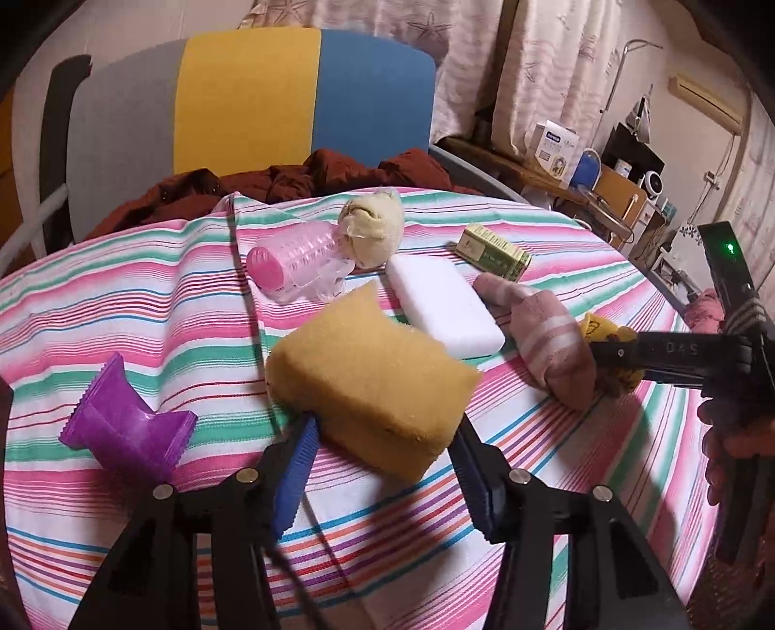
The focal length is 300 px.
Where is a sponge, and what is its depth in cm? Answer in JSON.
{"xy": [386, 392], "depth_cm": 10.1}
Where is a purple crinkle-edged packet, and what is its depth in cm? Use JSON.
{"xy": [135, 443], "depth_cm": 8.7}
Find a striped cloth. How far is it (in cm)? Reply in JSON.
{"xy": [383, 554], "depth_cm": 9.6}
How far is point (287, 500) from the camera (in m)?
0.075
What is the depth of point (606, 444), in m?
0.158
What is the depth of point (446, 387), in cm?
10.5
